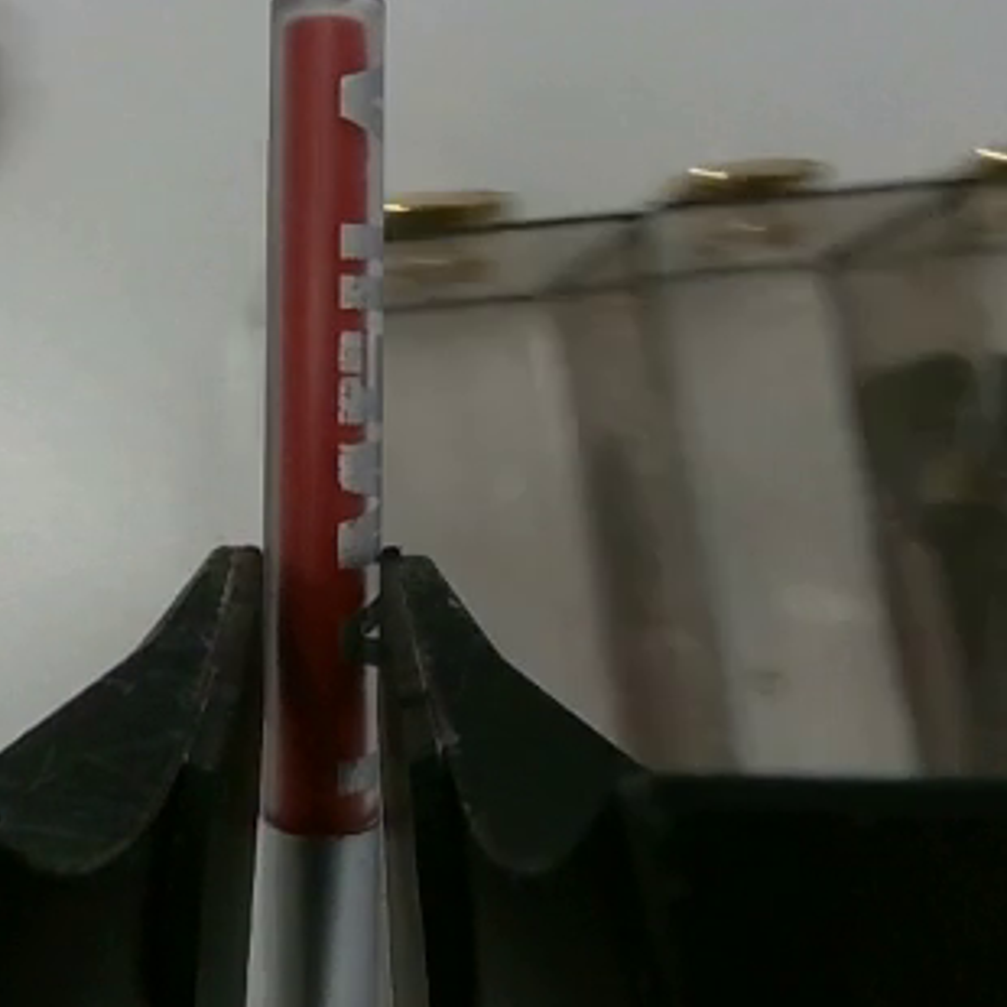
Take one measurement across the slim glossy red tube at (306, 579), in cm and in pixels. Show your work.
Actual size ≈ 1.1 cm
Opposite edges: (267, 579), (375, 579)
Apparent size = 375 - 267 = 108 px
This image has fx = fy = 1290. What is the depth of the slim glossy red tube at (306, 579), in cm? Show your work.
Distance from the camera = focal length × actual size / apparent size = 1290 × 1.1 / 108 = 13.1 cm
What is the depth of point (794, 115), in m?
0.350
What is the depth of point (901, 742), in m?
0.325
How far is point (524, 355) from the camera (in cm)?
32.6
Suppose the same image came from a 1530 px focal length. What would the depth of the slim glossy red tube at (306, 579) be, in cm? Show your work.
Distance from the camera = focal length × actual size / apparent size = 1530 × 1.1 / 108 = 15.6 cm
